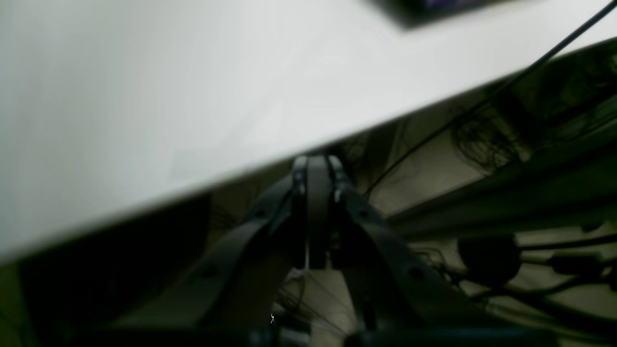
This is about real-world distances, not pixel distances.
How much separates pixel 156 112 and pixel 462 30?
233 millimetres

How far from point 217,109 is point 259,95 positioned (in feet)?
0.092

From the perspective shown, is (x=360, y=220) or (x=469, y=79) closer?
(x=360, y=220)

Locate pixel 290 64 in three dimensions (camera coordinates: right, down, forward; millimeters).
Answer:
(-16, -77, 179)

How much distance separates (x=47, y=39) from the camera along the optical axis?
0.524 feet

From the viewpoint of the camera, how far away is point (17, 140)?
0.471 ft

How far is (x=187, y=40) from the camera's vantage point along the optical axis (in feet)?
0.565

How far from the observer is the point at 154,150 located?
0.154m

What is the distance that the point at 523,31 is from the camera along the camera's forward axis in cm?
21.5

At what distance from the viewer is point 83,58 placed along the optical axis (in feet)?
0.525

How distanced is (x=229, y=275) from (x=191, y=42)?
0.169 metres

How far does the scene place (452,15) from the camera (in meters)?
0.207

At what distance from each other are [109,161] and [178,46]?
8.5 cm

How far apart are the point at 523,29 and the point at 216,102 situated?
25.3cm

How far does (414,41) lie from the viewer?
0.648 ft

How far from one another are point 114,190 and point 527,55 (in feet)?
1.028

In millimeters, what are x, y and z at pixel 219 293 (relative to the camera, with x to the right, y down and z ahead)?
(-20, 25, 56)

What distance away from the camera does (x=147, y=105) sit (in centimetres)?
15.9

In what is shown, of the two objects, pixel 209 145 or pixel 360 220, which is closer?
pixel 360 220

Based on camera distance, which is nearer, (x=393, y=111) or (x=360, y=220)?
(x=360, y=220)

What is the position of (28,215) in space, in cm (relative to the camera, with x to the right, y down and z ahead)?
(-15.2, 2.1, 13.7)
